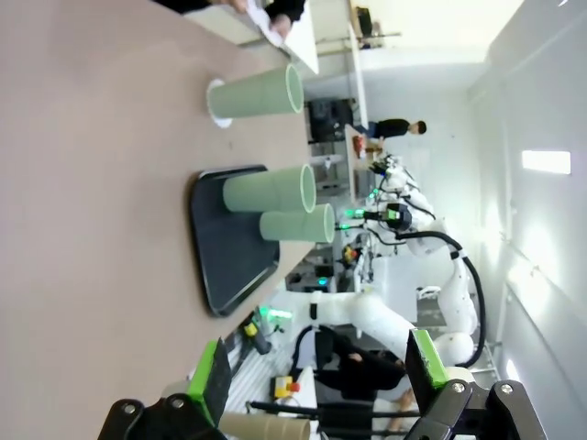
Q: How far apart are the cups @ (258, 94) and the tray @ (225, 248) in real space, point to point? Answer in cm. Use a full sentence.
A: Measured point to point, the cups @ (258, 94) and the tray @ (225, 248) are 28.7 cm apart.
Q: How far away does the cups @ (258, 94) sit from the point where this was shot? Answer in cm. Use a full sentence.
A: In camera coordinates, the cups @ (258, 94) have a depth of 54.4 cm.
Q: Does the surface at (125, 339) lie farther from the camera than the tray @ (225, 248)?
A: nope
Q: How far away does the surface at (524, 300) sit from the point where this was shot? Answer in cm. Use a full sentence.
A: The camera sees the surface at (524, 300) at a depth of 330.8 cm.
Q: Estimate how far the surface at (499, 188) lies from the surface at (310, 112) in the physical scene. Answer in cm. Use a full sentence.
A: The distance separating the surface at (310, 112) and the surface at (499, 188) is roughly 291.6 cm.
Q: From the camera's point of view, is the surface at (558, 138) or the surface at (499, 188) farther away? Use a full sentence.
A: Of the surface at (499, 188) and the surface at (558, 138), the one farther from the camera is the surface at (499, 188).
